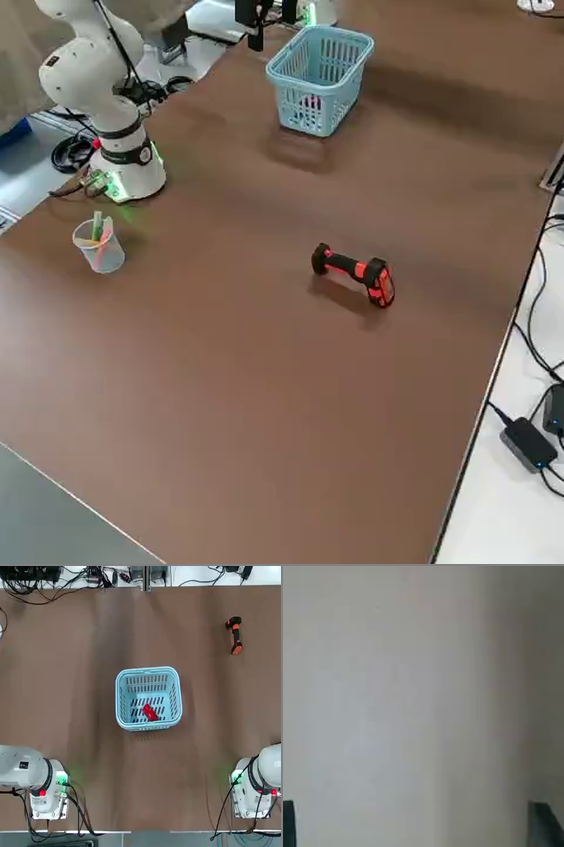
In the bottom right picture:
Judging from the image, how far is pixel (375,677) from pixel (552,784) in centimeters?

Roughly 32.5 cm

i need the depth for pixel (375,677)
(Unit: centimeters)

Roughly 60.6 cm

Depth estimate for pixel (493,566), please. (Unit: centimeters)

Roughly 56.4 cm

